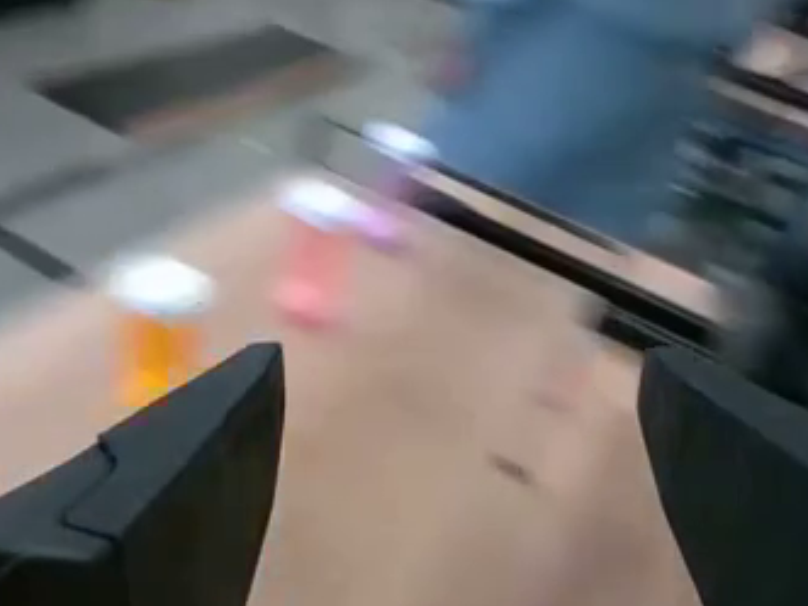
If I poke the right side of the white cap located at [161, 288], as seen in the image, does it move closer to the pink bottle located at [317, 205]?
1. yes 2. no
2
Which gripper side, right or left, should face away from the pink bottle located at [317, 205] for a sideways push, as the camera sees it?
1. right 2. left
1
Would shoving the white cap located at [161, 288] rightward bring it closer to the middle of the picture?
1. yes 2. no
1
